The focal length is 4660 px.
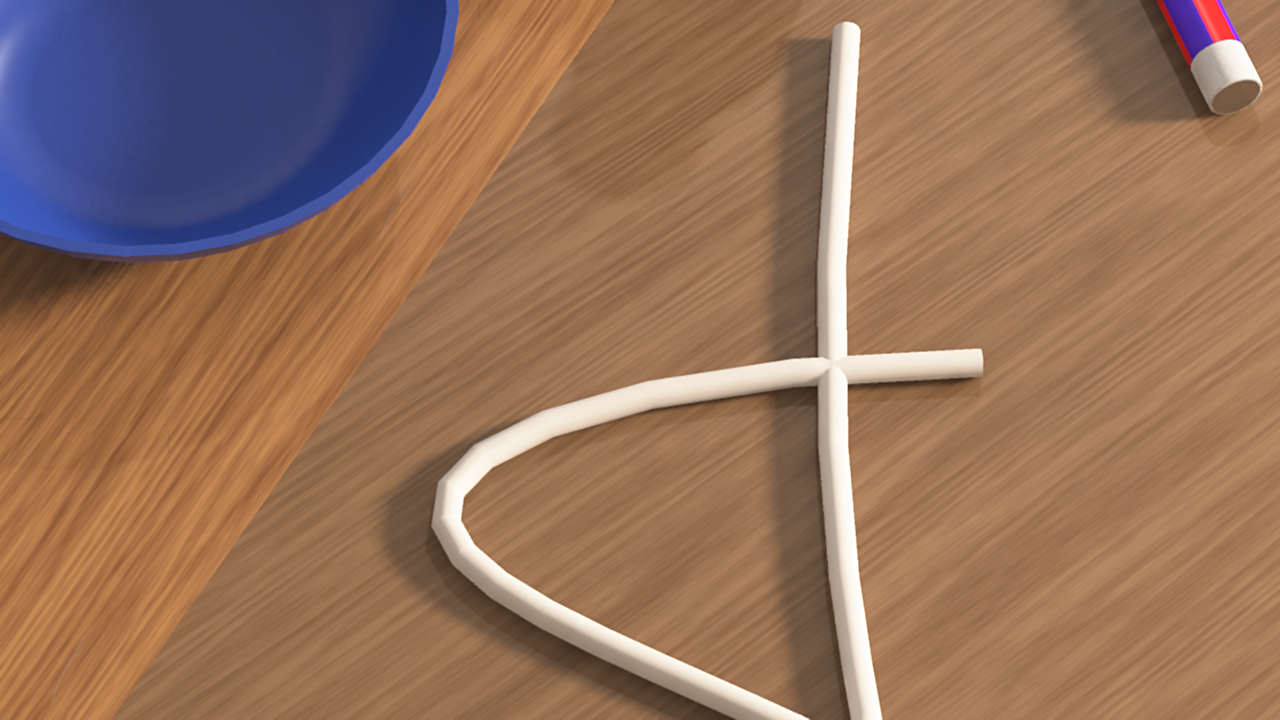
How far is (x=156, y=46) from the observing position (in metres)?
1.174

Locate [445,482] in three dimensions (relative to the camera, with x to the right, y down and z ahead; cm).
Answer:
(-4.6, 2.9, 110.0)

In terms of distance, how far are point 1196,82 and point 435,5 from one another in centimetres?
19.5

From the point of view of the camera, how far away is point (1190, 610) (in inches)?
42.99

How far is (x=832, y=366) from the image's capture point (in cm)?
112.0

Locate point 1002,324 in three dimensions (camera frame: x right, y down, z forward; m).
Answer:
(0.088, -0.009, 1.137)

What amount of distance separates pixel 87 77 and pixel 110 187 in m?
0.035

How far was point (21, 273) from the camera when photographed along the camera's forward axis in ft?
3.736

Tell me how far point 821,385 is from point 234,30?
0.594 ft

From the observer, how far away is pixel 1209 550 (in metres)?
1.101

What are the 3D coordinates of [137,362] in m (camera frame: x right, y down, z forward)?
(-0.121, 0.001, 1.125)

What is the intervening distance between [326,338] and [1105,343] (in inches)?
7.46

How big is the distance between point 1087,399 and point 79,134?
258mm

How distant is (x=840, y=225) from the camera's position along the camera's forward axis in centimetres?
114.4

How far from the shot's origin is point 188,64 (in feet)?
3.842

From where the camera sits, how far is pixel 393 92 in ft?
3.761

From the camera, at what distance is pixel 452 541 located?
109.1 centimetres

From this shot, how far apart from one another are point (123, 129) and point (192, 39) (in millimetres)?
33
